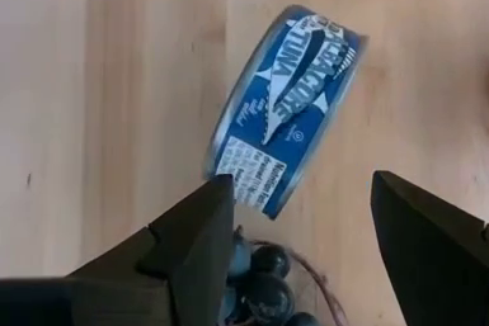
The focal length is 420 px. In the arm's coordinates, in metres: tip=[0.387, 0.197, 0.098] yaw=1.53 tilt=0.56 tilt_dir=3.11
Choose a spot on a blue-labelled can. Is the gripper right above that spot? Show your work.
Blue-labelled can: pixel (285, 109)
Going straight down, the gripper lands at: (295, 203)
Error right in the image ≈ -0.006 m
Error up in the image ≈ 0.029 m
Image right, in the arm's axes = (cos(yaw), sin(yaw)) = (cos(1.53), sin(1.53)) = (0.041, 0.999)
Image up, in the arm's axes = (-sin(yaw), cos(yaw)) = (-0.999, 0.041)
Move = error right · image right + error up · image up = -0.006 · (0.041, 0.999) + 0.029 · (-0.999, 0.041) = (-0.029, -0.005) m
Goal = tip + move = (0.387, 0.197) + (-0.029, -0.005) = (0.358, 0.192) m
Length of the move = √((-0.029)² + (-0.005)²) = 0.029 m
Lined up (within 0.02 m)? 0.029 ≥ 0.02, so no
